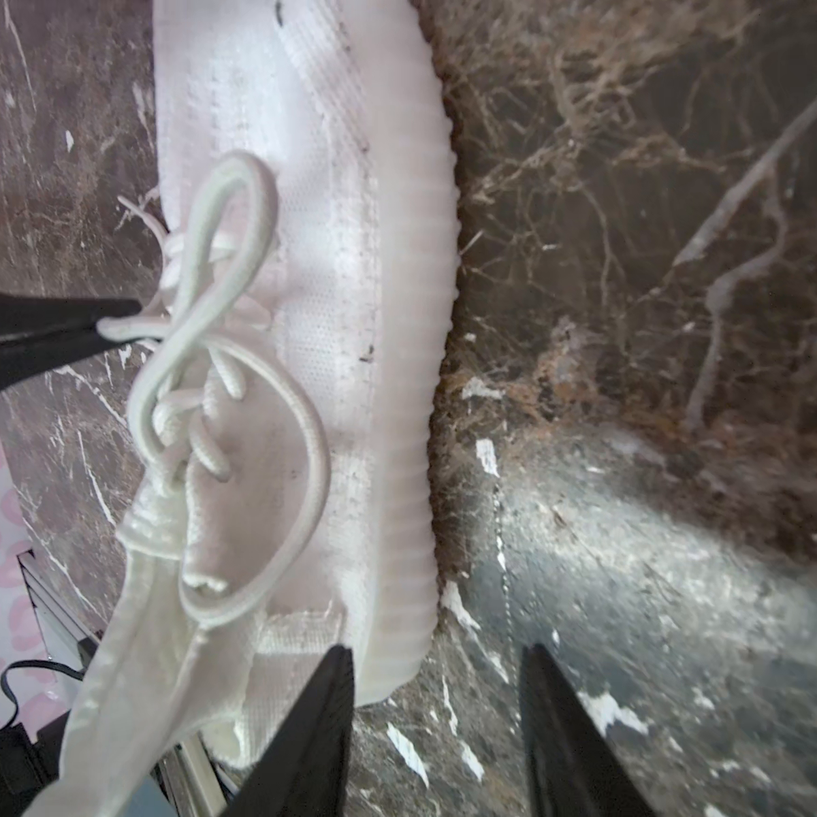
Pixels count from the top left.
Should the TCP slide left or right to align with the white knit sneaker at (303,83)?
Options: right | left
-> left
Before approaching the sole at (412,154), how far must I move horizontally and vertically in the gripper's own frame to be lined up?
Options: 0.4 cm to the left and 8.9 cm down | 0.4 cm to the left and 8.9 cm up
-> 0.4 cm to the left and 8.9 cm up
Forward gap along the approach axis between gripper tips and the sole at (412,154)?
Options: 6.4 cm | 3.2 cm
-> 6.4 cm
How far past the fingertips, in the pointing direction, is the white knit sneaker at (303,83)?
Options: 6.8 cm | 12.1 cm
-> 6.8 cm
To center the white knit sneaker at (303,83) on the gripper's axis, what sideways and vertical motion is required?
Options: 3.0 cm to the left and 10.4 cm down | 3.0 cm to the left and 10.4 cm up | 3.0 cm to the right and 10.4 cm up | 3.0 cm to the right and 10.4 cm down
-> 3.0 cm to the left and 10.4 cm up
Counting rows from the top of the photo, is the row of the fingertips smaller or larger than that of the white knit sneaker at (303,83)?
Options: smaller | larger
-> larger
